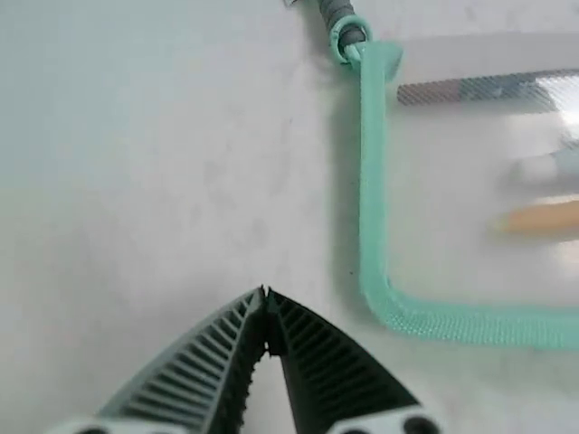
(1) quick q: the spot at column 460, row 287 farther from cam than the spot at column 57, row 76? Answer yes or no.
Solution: No.
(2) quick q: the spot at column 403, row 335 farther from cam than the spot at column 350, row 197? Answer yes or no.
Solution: No.
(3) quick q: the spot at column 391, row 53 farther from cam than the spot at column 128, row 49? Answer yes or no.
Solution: No.
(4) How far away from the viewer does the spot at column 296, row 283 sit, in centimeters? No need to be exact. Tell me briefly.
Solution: Around 18 cm.
